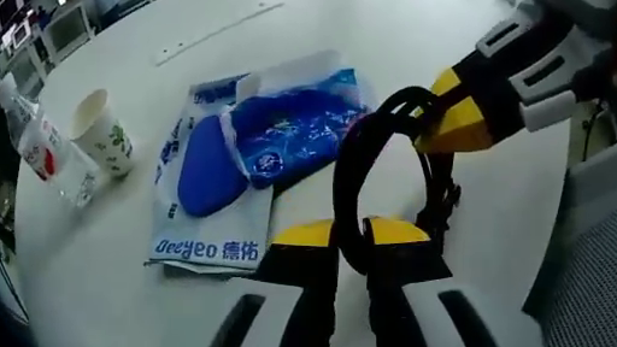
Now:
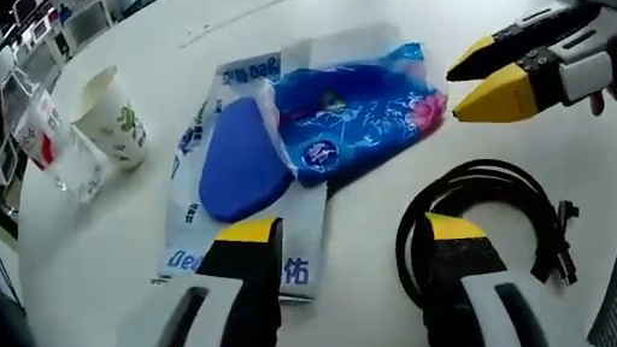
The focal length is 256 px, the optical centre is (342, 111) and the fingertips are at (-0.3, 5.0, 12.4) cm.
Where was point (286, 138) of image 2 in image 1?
[241, 151]
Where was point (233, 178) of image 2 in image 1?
[203, 182]
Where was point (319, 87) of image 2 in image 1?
[268, 110]
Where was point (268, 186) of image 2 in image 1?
[230, 188]
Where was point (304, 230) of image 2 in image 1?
[255, 221]
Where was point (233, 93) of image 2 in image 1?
[202, 111]
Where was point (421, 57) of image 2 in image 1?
[354, 81]
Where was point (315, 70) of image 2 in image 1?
[263, 97]
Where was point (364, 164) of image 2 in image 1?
[303, 170]
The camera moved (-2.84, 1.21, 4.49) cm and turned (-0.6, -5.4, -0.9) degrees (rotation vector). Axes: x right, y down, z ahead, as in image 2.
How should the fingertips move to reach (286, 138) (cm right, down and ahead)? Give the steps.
Same point in image 1: (241, 151)
Lens distortion: too large to triangulate
Estimated depth ≈ 16.6 cm
Right of the camera = (x - centre x) × depth / focal length = (286 - 342) × 16.6 / 256 = -3.6 cm
Down from the camera = (y - centre y) × depth / focal length = (138 - 111) × 16.6 / 256 = 1.8 cm
Offset = (right, down, depth) - fingertips = (-3.6, 1.8, 16.6) - (-0.3, 5.0, 12.4) = (-3.3, -3.2, 4.2) cm
Would closing now pinch that exact spot? no
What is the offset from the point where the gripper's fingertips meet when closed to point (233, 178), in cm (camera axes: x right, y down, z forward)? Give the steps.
Same point in image 1: (203, 182)
Lens distortion: too large to triangulate
Estimated depth ≈ 16.0 cm
Right of the camera ≈ -7.5 cm
Down from the camera ≈ 4.6 cm
Offset = (right, down, depth) - fingertips = (-7.5, 4.6, 16.0) - (-0.3, 5.0, 12.4) = (-7.2, -0.4, 3.6) cm
Would closing now pinch that exact spot? no
